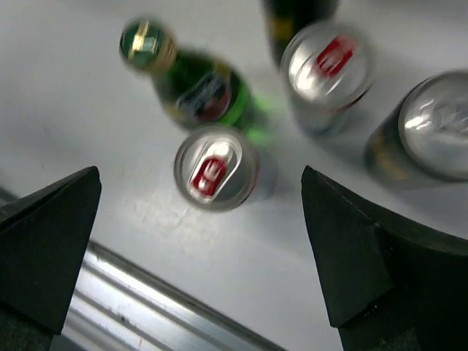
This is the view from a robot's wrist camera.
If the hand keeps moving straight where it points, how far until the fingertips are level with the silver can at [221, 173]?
3.5 centimetres.
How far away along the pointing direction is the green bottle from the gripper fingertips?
8.3 centimetres.
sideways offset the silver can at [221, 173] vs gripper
1.0 centimetres right.
